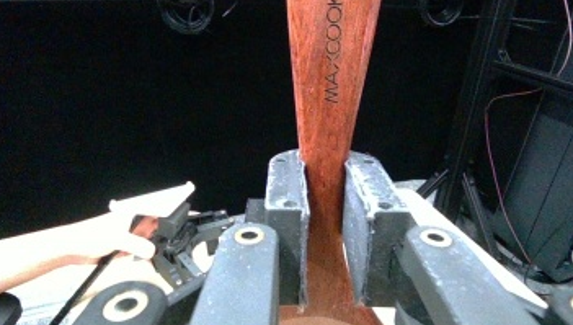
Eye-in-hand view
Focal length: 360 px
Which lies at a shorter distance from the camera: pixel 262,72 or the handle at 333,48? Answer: The handle at 333,48
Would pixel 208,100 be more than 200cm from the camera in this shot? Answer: No
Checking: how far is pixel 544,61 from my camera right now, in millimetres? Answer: About 1117mm
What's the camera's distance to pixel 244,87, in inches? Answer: About 43.4in
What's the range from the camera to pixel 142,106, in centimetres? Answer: About 104.6cm
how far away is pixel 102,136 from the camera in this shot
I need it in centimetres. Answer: About 105.6cm
